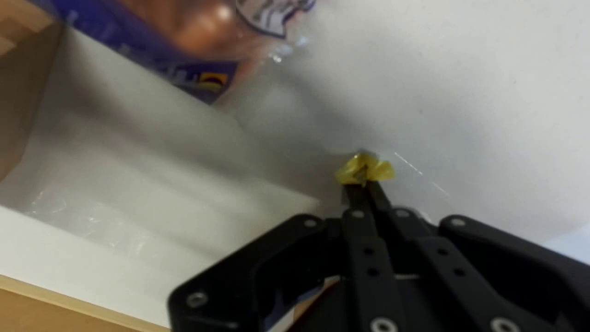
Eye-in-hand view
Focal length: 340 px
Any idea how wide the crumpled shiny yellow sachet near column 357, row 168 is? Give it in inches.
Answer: I'd estimate 0.6 in.
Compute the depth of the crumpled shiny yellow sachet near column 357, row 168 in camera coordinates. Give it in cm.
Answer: About 16.1 cm from the camera.
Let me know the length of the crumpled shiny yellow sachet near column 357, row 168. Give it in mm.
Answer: My estimate is 26 mm.
